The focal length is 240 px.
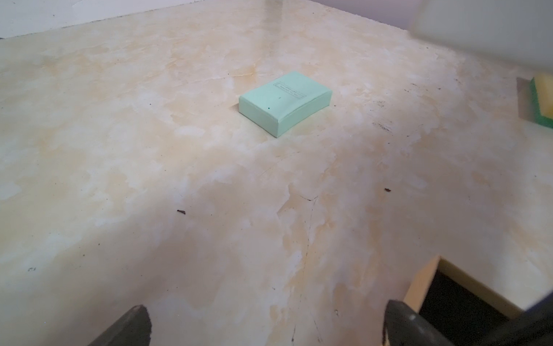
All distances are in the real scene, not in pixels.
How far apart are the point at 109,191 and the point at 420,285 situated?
20.0 cm

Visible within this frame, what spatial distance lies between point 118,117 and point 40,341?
167mm

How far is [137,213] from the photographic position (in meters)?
0.152

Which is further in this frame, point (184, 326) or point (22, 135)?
point (22, 135)

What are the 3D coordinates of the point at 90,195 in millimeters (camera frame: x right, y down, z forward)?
(-125, 14, 157)

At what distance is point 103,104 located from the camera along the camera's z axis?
224 mm

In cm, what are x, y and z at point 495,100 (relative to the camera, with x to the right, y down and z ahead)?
(26.2, -8.1, 31.1)

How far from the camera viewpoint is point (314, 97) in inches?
9.31

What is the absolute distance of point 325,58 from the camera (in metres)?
0.346

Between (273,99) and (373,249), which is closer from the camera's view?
(373,249)

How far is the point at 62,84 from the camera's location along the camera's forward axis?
240 mm

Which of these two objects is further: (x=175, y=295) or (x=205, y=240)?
(x=205, y=240)

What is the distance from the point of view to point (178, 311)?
118mm

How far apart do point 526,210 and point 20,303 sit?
32.4cm

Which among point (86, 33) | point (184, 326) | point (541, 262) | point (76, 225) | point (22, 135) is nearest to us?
point (184, 326)

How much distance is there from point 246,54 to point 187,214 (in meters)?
0.247

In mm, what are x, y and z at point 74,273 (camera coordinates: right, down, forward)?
(-108, 50, 124)

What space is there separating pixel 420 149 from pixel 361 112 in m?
0.065

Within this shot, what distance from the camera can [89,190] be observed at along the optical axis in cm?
15.9

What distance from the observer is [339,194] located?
18.3 cm

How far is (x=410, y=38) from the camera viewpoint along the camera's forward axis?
0.435m

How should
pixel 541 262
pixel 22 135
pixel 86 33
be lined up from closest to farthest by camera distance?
1. pixel 541 262
2. pixel 22 135
3. pixel 86 33

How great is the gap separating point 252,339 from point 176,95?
0.719 ft
